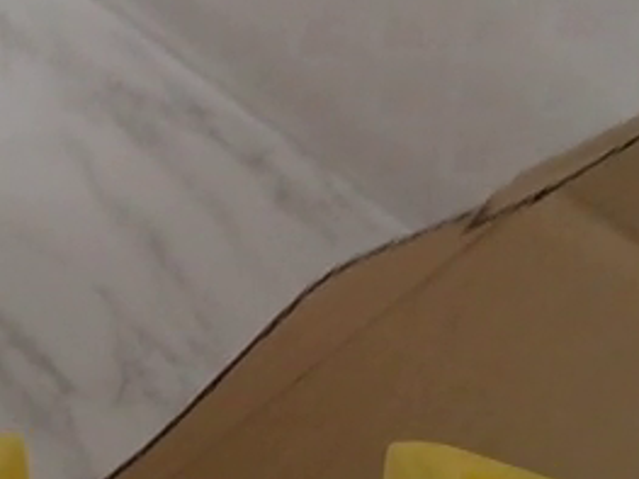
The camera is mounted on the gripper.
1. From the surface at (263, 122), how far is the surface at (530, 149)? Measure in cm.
Approximately 16.7cm.
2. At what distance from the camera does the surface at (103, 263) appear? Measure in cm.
I'd estimate 40.6cm.
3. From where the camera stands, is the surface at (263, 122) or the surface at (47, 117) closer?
The surface at (47, 117) is closest.
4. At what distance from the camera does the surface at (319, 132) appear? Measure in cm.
That's 59.3cm.
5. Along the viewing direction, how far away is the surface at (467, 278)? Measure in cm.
21.0cm.
